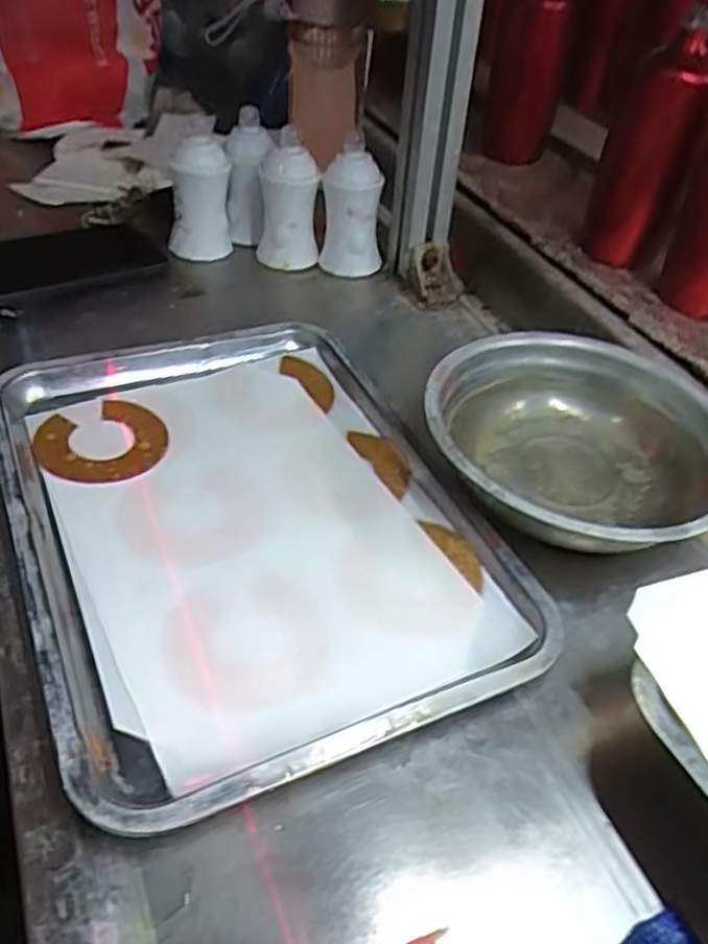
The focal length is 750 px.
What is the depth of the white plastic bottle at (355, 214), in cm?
67.5
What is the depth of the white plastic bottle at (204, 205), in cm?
68.9
